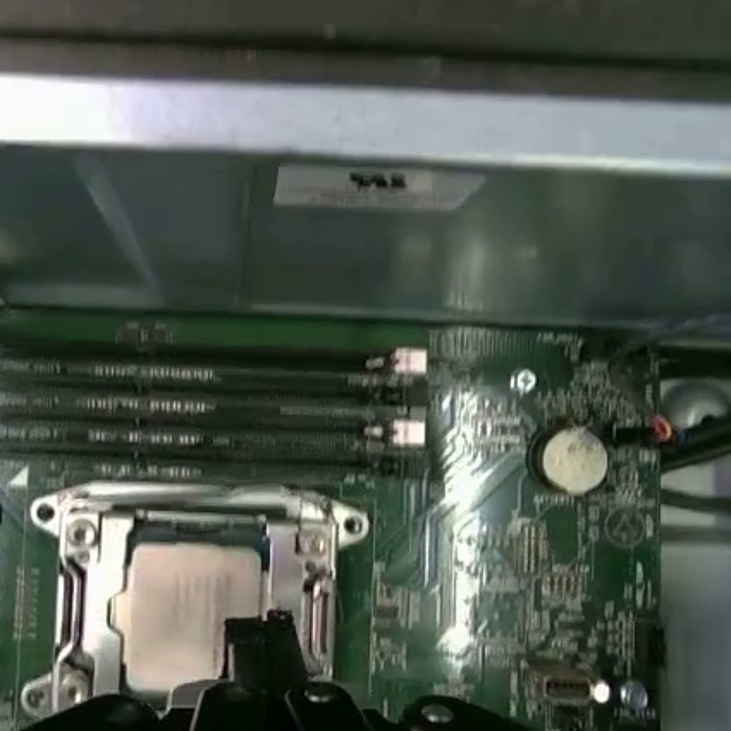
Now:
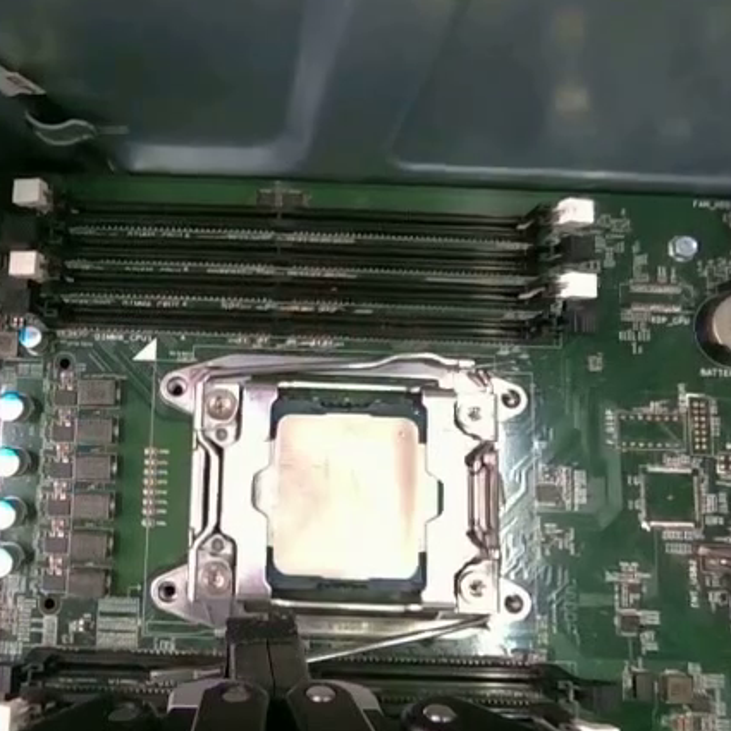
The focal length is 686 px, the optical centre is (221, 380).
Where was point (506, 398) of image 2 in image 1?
[349, 524]
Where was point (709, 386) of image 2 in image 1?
[540, 512]
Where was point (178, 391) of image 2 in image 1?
[47, 516]
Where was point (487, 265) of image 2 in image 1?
[334, 403]
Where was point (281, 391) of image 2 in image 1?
[137, 520]
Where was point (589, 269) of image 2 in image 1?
[420, 416]
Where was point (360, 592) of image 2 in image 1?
hidden
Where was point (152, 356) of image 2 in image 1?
[24, 483]
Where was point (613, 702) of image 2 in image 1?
out of view
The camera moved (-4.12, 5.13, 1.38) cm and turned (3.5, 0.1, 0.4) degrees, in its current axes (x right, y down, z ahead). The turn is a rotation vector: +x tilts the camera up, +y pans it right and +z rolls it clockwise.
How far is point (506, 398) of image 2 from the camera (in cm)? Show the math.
Match in image 1: (349, 524)
Lens distortion: small
Corrected for the turn = (349, 524) rotated by (-3.5, -0.1, -0.4) degrees = (351, 567)
Parallax in y = 567 - 398 = 169 px
Pixels from centre = 567 - 380 = 187 px
Depth = (focal length * move down - pixels from centre * move ahead) / parallax = (686 * 5.13 - 187 * 1.38) / 169 = (3519.18 - 258.06) / 169 = 3261.12 / 169 = 19.3 cm
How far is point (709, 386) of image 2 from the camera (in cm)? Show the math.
Match in image 1: (540, 512)
Lens distortion: small
Corrected for the turn = (540, 512) rotated by (-3.5, -0.1, -0.4) degrees = (544, 554)
Parallax in y = 554 - 386 = 168 px
Pixels from centre = 554 - 380 = 174 px
Depth = (focal length * move down - pixels from centre * move ahead) / parallax = (686 * 5.13 - 174 * 1.38) / 168 = (3519.18 - 240.12) / 168 = 3279.06 / 168 = 19.5 cm
